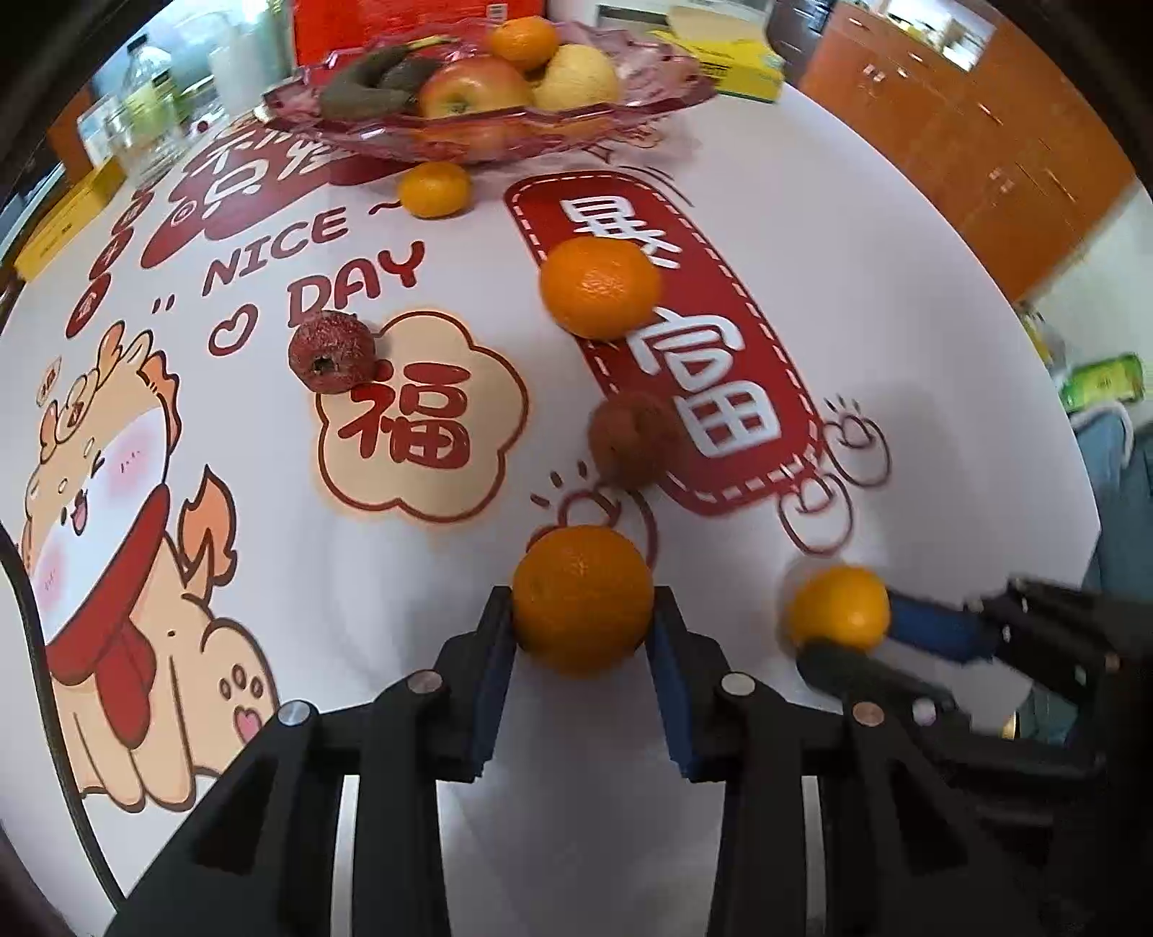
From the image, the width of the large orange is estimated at 3.4 cm.
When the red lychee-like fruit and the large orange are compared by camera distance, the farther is the red lychee-like fruit.
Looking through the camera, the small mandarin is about 16.6 cm away.
